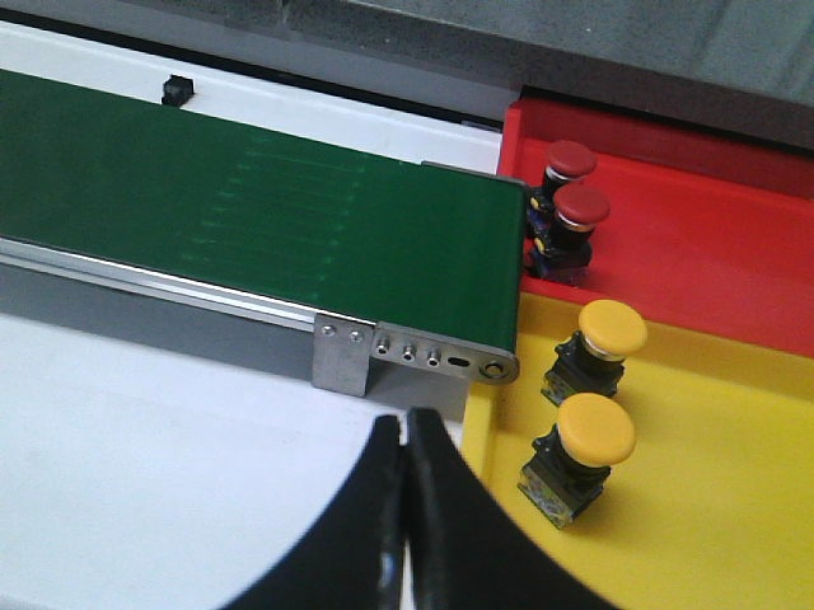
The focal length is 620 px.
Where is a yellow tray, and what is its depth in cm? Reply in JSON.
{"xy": [702, 521], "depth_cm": 35.4}
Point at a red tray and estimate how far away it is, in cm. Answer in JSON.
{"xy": [710, 254], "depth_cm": 51.5}
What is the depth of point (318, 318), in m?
0.339
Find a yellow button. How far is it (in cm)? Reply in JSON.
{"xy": [598, 435], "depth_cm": 29.5}
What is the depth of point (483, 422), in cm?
34.9
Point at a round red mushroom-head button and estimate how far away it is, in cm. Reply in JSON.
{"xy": [583, 203], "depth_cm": 41.6}
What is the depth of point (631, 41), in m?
0.558
